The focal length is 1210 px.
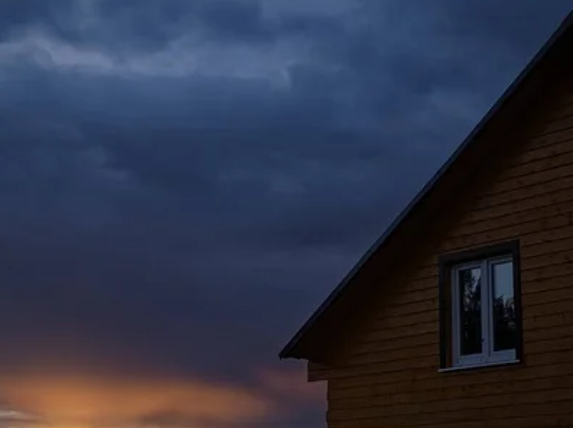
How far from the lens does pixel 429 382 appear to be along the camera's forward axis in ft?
52.0

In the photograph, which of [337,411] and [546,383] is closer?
[546,383]

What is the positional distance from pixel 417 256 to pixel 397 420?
223 cm

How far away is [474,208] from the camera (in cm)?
1588

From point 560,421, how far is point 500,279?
2132 mm

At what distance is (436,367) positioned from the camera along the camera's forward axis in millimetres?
15776

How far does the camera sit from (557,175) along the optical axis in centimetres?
1491

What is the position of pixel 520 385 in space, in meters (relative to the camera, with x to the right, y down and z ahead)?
(2.85, 2.09, 14.71)

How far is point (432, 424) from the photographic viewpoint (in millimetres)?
15669

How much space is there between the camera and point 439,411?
15.6 metres

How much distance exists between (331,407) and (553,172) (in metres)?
4.75

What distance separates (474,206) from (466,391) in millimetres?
2422

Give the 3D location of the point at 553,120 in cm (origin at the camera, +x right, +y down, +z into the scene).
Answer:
(333, -116, 1508)

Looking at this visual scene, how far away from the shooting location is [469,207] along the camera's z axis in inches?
628

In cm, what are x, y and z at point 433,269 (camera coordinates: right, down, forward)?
(198, 75, 1625)

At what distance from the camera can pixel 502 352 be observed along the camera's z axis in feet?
49.9

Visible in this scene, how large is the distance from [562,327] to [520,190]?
190 cm

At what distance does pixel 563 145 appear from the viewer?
14899 mm

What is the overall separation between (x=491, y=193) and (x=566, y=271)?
1.64 m

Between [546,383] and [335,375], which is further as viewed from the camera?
[335,375]
